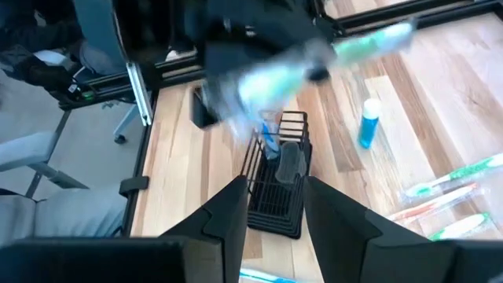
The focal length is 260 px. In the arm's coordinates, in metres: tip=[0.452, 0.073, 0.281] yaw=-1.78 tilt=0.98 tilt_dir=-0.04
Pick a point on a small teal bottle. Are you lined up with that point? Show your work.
Small teal bottle: at (371, 114)
Where the gripper would land if it went straight down: (313, 275)
Gap right in the picture ≈ 0.109 m
Gap up in the picture ≈ 0.187 m
Picture right, in the arm's axes = (cos(yaw), sin(yaw)) = (cos(-1.78), sin(-1.78)) = (-0.208, -0.978)
Picture up, in the arm's axes = (-sin(yaw), cos(yaw)) = (0.978, -0.208)
Move = gap right × picture right + gap up × picture up = 0.109 × (-0.208, -0.978) + 0.187 × (0.978, -0.208) = (0.160, -0.145) m
Goal = tip + move = (0.452, 0.073) + (0.160, -0.145) = (0.612, -0.072) m
Length of the move = √(0.160² + (-0.145)²) = 0.216 m
Lined up (within 0.02 m)? 0.216 ≥ 0.02, so no
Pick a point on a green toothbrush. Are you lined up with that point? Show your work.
Green toothbrush: at (427, 189)
Where the gripper would land if it went straight down: (313, 275)
Gap right in the picture ≈ 0.172 m
Gap up in the picture ≈ 0.103 m
Picture right, in the arm's axes = (cos(yaw), sin(yaw)) = (cos(-1.78), sin(-1.78)) = (-0.208, -0.978)
Picture up, in the arm's axes = (-sin(yaw), cos(yaw)) = (0.978, -0.208)
Move = gap right × picture right + gap up × picture up = 0.172 × (-0.208, -0.978) + 0.103 × (0.978, -0.208) = (0.065, -0.190) m
Goal = tip + move = (0.452, 0.073) + (0.065, -0.190) = (0.517, -0.117) m
Length of the move = √(0.065² + (-0.190)²) = 0.201 m
Lined up (within 0.02 m)? 0.201 ≥ 0.02, so no
